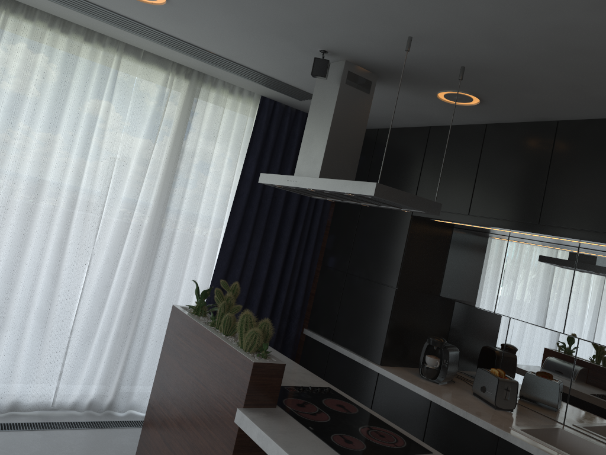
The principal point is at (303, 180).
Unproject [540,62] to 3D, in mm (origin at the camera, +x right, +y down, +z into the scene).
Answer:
(1063, -530, 2345)

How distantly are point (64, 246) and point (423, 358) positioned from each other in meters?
2.59

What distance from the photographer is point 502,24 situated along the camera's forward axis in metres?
2.07

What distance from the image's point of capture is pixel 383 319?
12.6 feet

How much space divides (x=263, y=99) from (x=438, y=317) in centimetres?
222

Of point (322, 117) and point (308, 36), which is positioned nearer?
point (308, 36)

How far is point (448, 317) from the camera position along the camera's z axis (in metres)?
4.13

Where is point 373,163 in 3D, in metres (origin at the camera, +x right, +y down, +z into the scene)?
(0.58, -0.15, 4.34)

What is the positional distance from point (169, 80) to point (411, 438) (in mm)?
2817

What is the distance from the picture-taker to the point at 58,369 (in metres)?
3.53

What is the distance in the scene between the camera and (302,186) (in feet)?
9.08

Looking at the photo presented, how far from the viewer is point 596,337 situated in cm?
308

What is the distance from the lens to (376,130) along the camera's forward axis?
4.41 m

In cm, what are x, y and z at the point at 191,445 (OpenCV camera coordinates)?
(-56, 132, 260)

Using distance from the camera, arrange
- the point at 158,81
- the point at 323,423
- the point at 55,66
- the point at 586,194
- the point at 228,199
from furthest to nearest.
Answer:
1. the point at 228,199
2. the point at 158,81
3. the point at 55,66
4. the point at 586,194
5. the point at 323,423

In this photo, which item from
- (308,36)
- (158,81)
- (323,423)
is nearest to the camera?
(323,423)

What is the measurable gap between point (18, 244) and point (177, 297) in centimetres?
116

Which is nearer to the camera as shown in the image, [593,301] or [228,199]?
[593,301]

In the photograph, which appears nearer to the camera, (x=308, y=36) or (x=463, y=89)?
(x=308, y=36)

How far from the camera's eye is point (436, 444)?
3.23 meters

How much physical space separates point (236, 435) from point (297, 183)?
4.09ft

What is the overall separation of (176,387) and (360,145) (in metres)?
1.69

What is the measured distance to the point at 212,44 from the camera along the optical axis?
3.17 m
